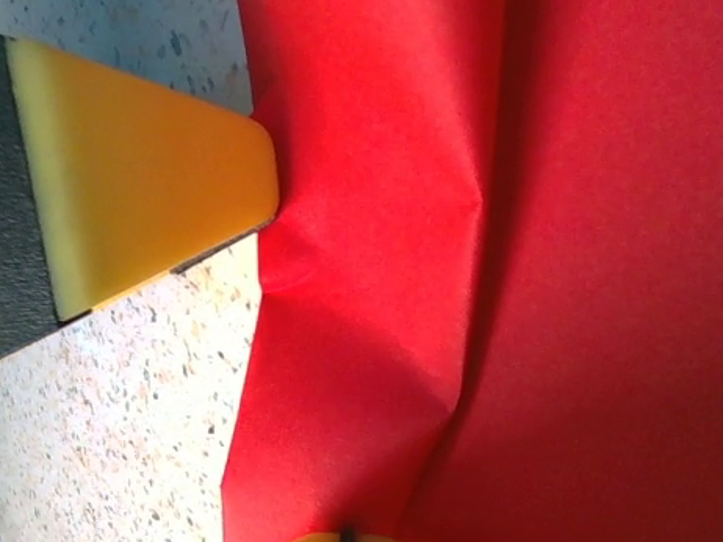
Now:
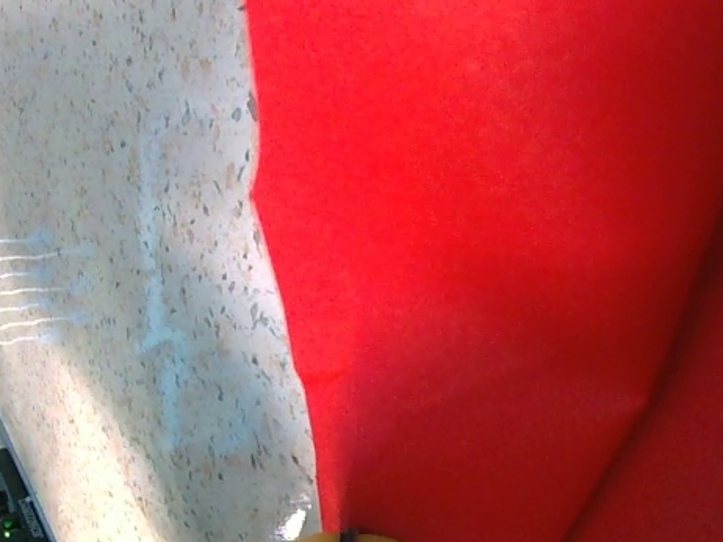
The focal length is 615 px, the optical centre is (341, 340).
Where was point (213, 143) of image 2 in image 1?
hidden
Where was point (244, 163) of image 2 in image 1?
hidden
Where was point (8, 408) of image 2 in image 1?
out of view
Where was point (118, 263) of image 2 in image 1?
hidden
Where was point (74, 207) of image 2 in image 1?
hidden
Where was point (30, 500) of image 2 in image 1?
out of view
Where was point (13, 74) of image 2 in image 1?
out of view
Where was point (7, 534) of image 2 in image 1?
out of view
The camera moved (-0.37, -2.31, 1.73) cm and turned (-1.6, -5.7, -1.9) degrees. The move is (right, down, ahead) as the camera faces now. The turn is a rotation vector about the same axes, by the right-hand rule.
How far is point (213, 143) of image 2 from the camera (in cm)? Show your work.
Match in image 1: hidden, so can't triangulate
Depth by eye ≈ 11.7 cm
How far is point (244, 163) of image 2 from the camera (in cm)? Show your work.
Match in image 1: hidden, so can't triangulate
Depth by eye ≈ 10.9 cm
